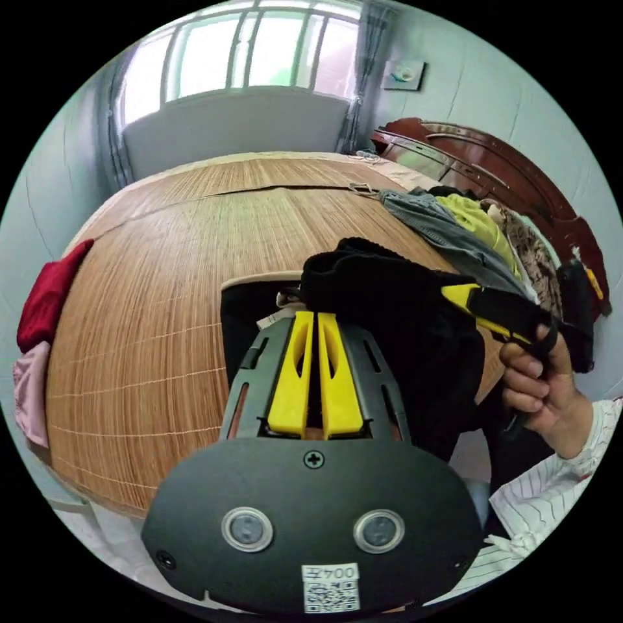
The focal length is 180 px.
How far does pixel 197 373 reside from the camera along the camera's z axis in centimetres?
23.6

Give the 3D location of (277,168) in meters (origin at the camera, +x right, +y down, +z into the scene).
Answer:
(-0.207, -0.872, 0.852)

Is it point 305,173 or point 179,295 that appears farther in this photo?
point 305,173

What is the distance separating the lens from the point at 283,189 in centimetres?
64.5

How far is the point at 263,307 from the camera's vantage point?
28.4cm

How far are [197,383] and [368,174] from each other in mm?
1444

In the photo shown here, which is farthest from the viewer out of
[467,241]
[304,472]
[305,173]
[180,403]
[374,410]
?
[305,173]

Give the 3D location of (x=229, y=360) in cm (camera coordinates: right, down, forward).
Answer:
(-12.4, 6.4, 25.2)

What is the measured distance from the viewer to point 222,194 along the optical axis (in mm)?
591

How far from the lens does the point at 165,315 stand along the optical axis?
0.281 meters

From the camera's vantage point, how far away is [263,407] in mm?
65

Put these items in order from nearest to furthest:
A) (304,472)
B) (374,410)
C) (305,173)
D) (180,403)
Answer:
1. (304,472)
2. (374,410)
3. (180,403)
4. (305,173)

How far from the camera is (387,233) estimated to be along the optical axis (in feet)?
1.760

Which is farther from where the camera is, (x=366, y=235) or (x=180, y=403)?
(x=366, y=235)

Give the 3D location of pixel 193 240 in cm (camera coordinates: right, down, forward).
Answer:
(-32.5, -20.9, 41.0)

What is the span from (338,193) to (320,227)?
13.80 inches

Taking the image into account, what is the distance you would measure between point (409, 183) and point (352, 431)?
5.355 ft

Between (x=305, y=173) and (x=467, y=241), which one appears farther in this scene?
(x=305, y=173)

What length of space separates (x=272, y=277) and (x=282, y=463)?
0.895 ft

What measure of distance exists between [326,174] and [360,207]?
0.447 m

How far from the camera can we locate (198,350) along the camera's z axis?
0.256 meters

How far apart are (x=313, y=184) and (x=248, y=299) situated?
711 millimetres

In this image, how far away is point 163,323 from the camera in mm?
272
